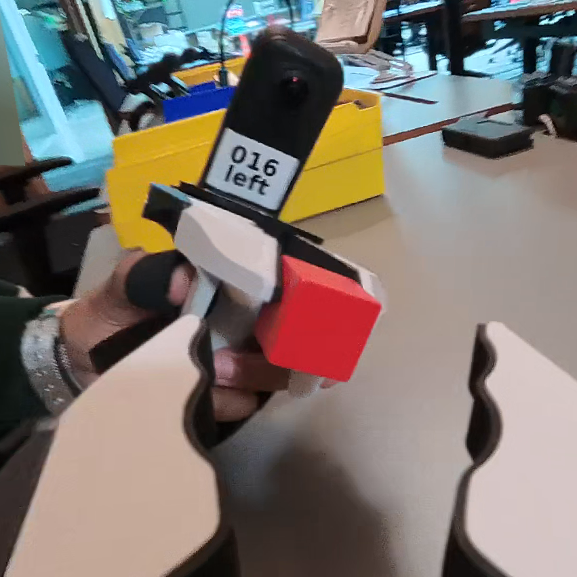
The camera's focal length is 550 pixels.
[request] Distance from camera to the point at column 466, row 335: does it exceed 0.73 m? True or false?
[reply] False.
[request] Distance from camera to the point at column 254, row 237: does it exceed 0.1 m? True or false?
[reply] True.
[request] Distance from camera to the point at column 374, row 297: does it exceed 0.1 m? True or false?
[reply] True.
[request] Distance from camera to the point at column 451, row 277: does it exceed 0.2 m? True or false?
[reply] True.
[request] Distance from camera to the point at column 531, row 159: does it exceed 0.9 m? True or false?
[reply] False.
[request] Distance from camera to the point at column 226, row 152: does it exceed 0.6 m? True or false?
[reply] False.
